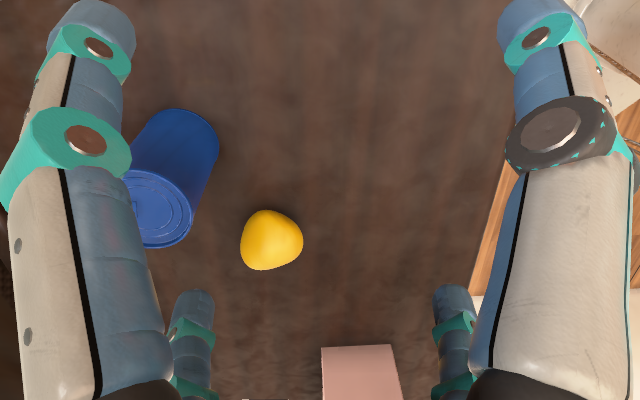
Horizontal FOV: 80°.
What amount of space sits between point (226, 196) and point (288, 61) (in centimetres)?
15.0

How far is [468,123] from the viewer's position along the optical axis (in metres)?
0.36

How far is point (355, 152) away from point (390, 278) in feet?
0.59

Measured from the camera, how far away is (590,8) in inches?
28.95

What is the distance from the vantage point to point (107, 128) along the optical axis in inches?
2.57

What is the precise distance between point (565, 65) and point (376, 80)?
0.908 ft

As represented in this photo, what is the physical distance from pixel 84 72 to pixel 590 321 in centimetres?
8.6

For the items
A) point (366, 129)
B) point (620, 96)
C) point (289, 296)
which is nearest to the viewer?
point (366, 129)

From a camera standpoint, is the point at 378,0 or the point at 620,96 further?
the point at 620,96

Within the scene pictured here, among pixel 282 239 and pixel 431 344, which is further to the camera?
pixel 431 344

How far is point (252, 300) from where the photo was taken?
0.48 metres

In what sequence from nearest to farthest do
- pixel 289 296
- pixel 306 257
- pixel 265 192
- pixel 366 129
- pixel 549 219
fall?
pixel 549 219 → pixel 366 129 → pixel 265 192 → pixel 306 257 → pixel 289 296

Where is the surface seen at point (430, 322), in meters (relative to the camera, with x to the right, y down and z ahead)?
(0.150, 0.167, 0.522)

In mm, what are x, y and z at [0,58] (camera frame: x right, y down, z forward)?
(-257, -114, 309)

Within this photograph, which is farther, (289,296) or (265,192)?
(289,296)

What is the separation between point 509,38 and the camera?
0.09 metres

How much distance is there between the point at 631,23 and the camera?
64.2 cm

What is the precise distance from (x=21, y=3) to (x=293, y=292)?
37.6cm

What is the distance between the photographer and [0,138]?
0.35 m

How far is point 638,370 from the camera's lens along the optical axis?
51.97 inches

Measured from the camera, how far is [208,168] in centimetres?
32.0

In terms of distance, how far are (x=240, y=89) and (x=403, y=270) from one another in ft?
0.92

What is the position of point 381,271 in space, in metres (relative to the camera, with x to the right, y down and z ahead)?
(0.074, 0.086, 0.463)
